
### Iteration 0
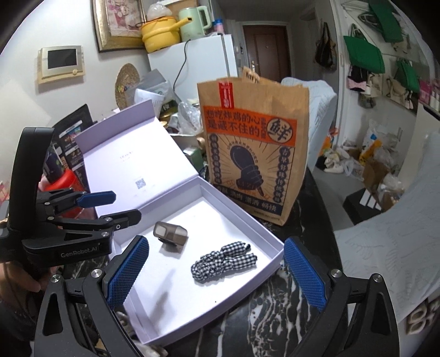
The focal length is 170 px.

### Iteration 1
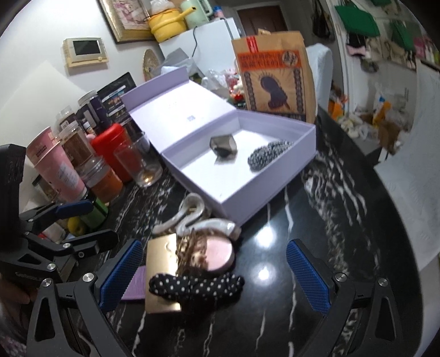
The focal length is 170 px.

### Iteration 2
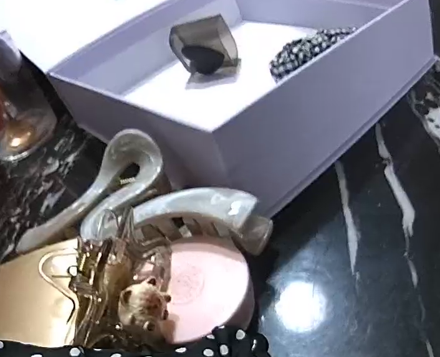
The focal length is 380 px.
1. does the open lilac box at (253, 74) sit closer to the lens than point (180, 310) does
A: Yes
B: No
B
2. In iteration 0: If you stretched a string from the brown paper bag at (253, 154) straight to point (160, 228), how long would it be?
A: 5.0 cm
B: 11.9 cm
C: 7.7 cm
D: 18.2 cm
D
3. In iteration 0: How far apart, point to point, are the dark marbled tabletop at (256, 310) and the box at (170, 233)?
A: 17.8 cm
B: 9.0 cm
A
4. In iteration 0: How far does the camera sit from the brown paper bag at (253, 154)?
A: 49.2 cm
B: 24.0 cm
B
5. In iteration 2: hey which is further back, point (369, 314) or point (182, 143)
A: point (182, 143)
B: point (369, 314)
A
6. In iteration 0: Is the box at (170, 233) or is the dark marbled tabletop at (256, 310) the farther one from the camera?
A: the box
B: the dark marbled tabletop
A
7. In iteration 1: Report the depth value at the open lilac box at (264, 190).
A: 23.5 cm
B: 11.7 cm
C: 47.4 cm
A
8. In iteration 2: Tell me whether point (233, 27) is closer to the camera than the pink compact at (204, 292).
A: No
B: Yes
A
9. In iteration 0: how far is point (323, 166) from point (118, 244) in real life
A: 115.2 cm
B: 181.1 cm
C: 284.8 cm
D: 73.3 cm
B
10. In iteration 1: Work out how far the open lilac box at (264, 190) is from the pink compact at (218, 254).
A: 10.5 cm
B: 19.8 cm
A
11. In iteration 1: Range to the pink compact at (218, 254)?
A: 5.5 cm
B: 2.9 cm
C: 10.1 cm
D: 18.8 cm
D
